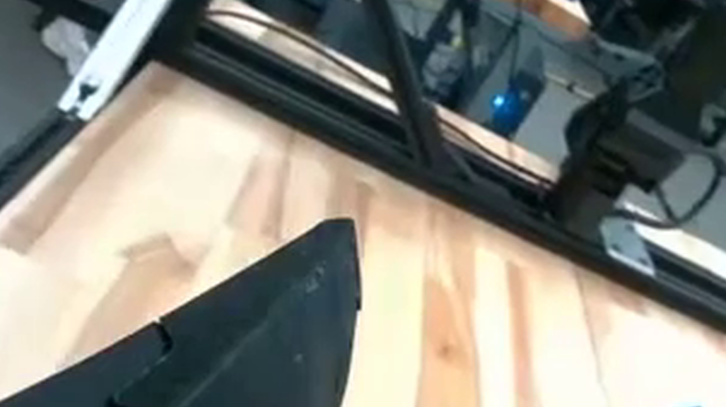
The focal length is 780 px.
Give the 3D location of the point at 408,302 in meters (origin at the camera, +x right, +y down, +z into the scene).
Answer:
(0.031, 0.062, 0.513)

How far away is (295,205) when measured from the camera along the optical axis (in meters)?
0.54

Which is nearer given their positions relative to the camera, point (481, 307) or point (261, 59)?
point (481, 307)

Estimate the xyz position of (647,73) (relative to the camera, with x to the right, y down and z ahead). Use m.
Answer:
(0.222, -0.101, 0.583)

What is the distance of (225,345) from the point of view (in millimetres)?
75

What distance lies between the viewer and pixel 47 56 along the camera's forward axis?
2104 mm

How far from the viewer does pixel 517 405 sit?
0.48 metres

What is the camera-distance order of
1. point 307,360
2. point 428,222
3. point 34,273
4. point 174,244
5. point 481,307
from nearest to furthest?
1. point 307,360
2. point 34,273
3. point 174,244
4. point 481,307
5. point 428,222

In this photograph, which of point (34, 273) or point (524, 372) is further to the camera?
point (524, 372)

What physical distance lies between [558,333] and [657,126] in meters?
0.17

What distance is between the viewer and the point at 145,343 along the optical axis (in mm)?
77

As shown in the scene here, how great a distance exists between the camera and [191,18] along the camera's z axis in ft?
1.92

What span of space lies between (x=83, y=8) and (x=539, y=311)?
39.4 cm

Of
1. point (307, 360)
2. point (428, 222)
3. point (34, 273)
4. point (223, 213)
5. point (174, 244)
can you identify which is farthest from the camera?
point (428, 222)

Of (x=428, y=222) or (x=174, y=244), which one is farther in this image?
(x=428, y=222)

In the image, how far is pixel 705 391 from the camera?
0.59m

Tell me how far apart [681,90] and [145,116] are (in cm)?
37.8

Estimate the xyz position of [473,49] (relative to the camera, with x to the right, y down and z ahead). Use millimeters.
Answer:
(327, -453, 2272)

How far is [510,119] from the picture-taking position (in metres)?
2.18

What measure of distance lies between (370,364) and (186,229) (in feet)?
0.42

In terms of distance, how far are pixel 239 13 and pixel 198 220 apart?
0.29m

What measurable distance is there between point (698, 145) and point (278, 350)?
0.57m

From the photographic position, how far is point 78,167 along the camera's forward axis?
0.47 m
